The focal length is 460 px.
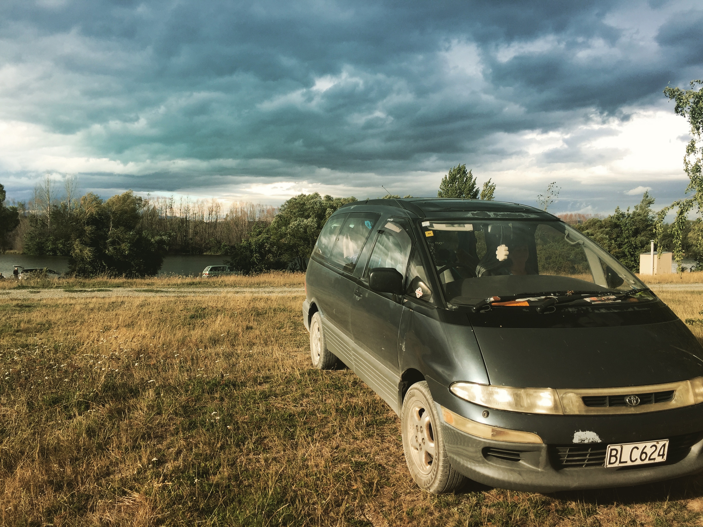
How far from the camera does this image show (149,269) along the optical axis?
4913 centimetres

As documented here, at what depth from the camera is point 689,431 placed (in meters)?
2.52

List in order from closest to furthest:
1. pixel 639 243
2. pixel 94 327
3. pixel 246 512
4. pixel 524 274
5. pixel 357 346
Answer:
pixel 246 512
pixel 524 274
pixel 357 346
pixel 94 327
pixel 639 243

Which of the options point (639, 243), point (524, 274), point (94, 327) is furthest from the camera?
point (639, 243)

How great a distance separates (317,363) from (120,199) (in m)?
60.1

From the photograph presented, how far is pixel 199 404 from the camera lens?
4.66 metres

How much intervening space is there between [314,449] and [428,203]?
2317mm

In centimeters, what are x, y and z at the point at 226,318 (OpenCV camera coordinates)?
(-272, 120, 989)

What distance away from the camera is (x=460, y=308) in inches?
114

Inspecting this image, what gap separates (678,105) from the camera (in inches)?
287

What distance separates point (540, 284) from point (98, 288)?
2297 cm

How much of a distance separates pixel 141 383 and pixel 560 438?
460 cm

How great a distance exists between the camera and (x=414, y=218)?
378cm

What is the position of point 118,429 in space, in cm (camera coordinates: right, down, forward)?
(-204, 146, 400)

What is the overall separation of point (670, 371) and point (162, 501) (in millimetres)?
3117

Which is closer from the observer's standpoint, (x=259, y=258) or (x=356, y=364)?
(x=356, y=364)

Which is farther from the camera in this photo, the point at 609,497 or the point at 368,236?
the point at 368,236

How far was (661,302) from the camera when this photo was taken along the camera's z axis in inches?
130

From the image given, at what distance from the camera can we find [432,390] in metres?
2.82

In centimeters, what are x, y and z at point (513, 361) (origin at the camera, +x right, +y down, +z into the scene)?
(90, 55, 253)

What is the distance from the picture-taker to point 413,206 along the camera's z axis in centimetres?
404

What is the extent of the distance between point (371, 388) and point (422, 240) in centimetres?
143
